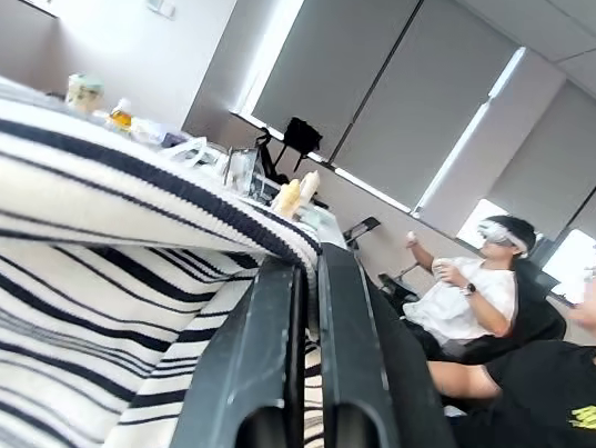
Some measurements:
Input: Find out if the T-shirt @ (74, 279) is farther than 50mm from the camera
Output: Yes
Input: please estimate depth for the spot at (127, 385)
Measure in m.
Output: About 0.127m
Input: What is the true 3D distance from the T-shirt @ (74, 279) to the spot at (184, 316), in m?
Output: About 0.040m
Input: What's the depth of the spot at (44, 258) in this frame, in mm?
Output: About 117mm
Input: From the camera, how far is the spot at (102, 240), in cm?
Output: About 8.9cm
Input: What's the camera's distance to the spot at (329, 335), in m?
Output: About 0.063m
